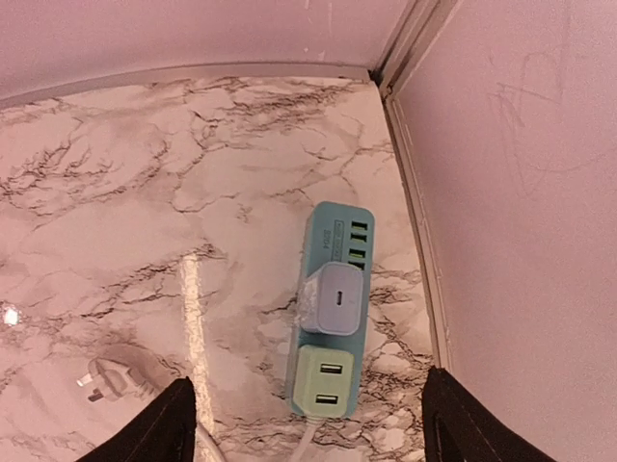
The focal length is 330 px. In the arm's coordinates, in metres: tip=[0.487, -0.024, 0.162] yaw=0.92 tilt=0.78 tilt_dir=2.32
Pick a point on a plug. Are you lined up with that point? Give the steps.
Plug: pixel (324, 372)
Going straight down, the gripper lands at: (268, 359)
Offset right in the image ~ 0.026 m
Offset up in the image ~ -0.003 m
Image right, in the arm's axes = (cos(yaw), sin(yaw)) = (cos(0.92), sin(0.92)) = (0.606, 0.796)
Image up, in the arm's axes = (-sin(yaw), cos(yaw)) = (-0.796, 0.606)
Move = offset right * image right + offset up * image up = 0.026 * (0.606, 0.796) + (-0.003) * (-0.796, 0.606) = (0.018, 0.019) m
Goal = tip + move = (0.487, -0.024) + (0.018, 0.019) = (0.505, -0.005) m
Distance to move = sqrt(0.018**2 + 0.019**2) = 0.026 m
Lined up (within 0.02 m)? 0.026 >= 0.02, so no
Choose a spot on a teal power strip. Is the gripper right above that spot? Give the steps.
Teal power strip: pixel (339, 228)
Going straight down, the gripper lands at: (268, 359)
Offset right in the image ~ 0.050 m
Offset up in the image ~ 0.096 m
Image right, in the arm's axes = (cos(yaw), sin(yaw)) = (cos(0.92), sin(0.92)) = (0.606, 0.796)
Image up, in the arm's axes = (-sin(yaw), cos(yaw)) = (-0.796, 0.606)
Move = offset right * image right + offset up * image up = 0.050 * (0.606, 0.796) + 0.096 * (-0.796, 0.606) = (-0.046, 0.098) m
Goal = tip + move = (0.487, -0.024) + (-0.046, 0.098) = (0.441, 0.074) m
Distance to move = sqrt((-0.046)**2 + 0.098**2) = 0.108 m
Lined up (within 0.02 m)? 0.108 >= 0.02, so no
